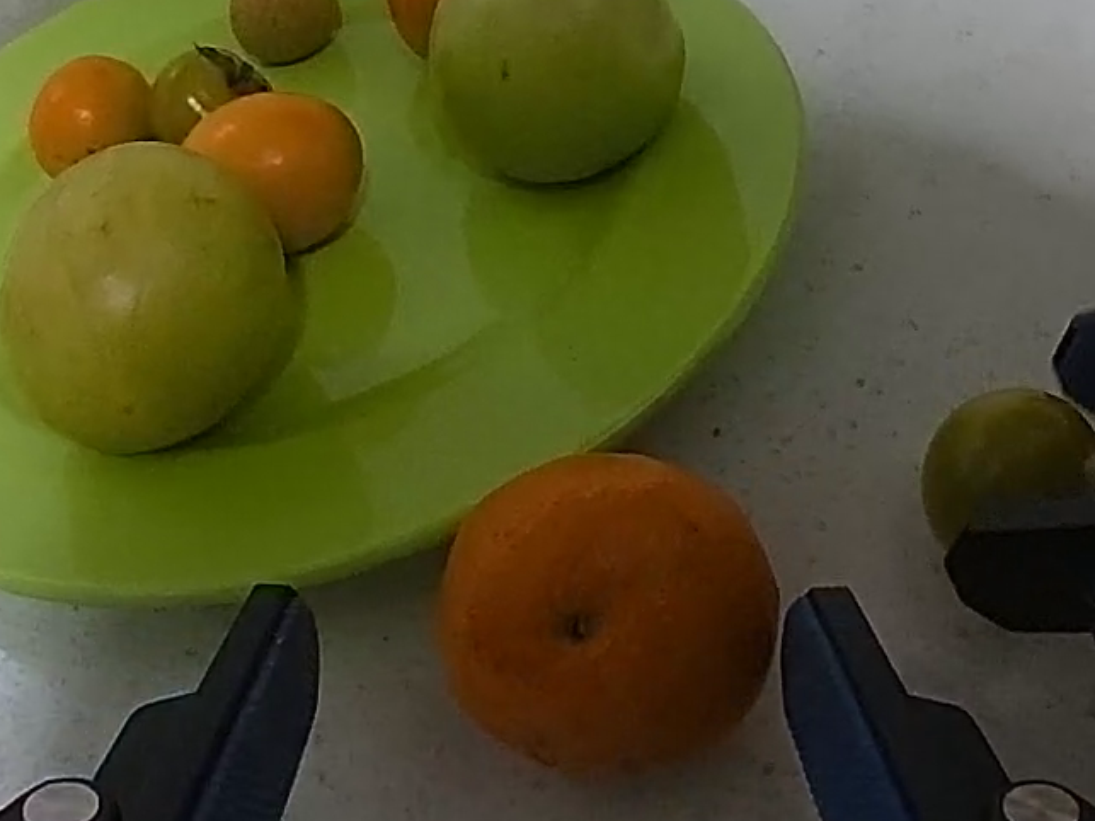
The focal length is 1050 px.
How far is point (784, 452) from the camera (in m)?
0.17
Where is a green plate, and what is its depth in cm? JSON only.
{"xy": [489, 326], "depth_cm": 18.6}
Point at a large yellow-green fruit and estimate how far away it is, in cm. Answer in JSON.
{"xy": [149, 295], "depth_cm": 15.1}
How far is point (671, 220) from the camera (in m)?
0.19
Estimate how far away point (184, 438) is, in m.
0.16
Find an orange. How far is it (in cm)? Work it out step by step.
Pixel: (612, 586)
Edges: (607, 453), (607, 770)
Apparent size = 770 - 453 = 317 px
Actual size: about 3.8 cm
Distance from the camera = focal length * actual size / apparent size = 1050 * 3.8 / 317 = 12.6 cm
